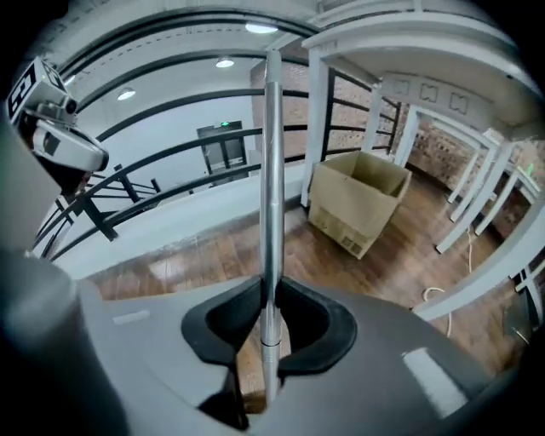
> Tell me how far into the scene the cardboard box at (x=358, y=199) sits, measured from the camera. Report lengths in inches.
13.4 inches
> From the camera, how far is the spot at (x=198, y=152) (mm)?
4418 millimeters
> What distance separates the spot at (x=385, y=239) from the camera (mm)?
505 millimeters
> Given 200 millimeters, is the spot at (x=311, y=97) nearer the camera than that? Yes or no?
no
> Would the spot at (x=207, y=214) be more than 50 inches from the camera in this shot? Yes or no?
no
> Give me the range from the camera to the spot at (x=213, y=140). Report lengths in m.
0.467 meters
